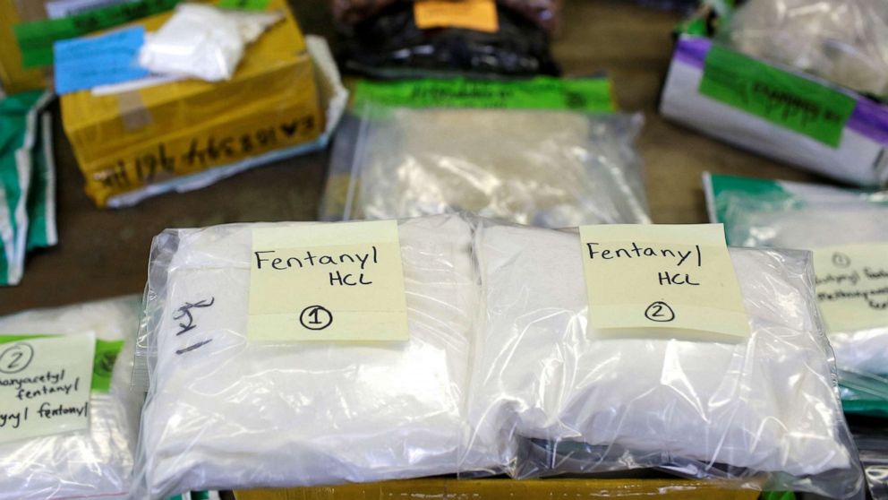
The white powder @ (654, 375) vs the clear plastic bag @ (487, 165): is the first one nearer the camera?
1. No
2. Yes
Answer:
2
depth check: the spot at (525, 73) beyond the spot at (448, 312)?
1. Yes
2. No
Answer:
1
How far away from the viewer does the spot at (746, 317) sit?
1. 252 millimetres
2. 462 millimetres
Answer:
2
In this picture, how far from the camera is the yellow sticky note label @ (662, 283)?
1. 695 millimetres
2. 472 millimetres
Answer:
2
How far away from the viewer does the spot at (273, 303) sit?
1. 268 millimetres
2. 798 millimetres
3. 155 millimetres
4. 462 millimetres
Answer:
4
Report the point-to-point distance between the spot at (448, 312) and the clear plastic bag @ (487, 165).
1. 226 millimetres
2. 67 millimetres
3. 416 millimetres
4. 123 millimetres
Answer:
1
